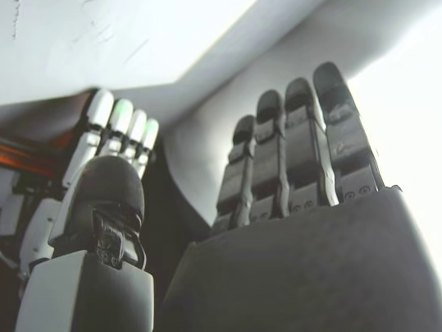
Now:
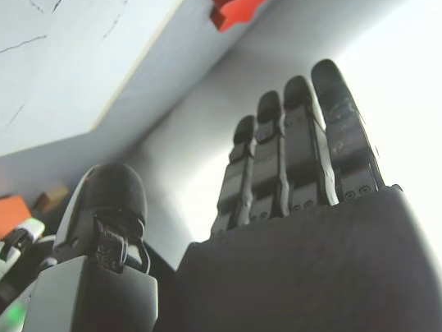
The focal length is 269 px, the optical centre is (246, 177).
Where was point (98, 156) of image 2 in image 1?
[164, 113]
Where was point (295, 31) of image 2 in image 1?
[372, 6]
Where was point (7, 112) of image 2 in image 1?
[135, 44]
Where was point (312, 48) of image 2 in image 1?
[386, 23]
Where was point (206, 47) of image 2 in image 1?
[288, 12]
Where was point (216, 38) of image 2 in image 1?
[300, 4]
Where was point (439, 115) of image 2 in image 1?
out of view
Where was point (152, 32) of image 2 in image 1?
out of view
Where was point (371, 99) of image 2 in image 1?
[438, 79]
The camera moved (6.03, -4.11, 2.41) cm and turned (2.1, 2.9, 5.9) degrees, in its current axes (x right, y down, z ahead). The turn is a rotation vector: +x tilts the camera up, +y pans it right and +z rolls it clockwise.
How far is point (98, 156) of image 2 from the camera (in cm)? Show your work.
Match in image 1: (164, 113)
Lens distortion: small
Without the rotation = (164, 113) rotated by (-2.1, -2.9, -5.9) degrees = (144, 132)
Disparity in x = 144 - 98 = 46 px
Pixels from centre = 144 - 246 = -102 px
Depth = (focal length * move right - pixels from centre * move ahead) / disparity = (269 * 6.03 - (-102) * 2.41) / 46 = (1622.07 - (-245.82)) / 46 = 1867.89 / 46 = 40.6 cm
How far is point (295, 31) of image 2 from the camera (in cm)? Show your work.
Match in image 1: (372, 6)
Lens distortion: small
Without the rotation = (372, 6) rotated by (-2.1, -2.9, -5.9) degrees = (336, 12)
Disparity in x = 336 - 295 = 41 px
Pixels from centre = 336 - 246 = 90 px
Depth = (focal length * move right - pixels from centre * move ahead) / disparity = (269 * 6.03 - 90 * 2.41) / 41 = (1622.07 - 216.9) / 41 = 1405.17 / 41 = 34.3 cm
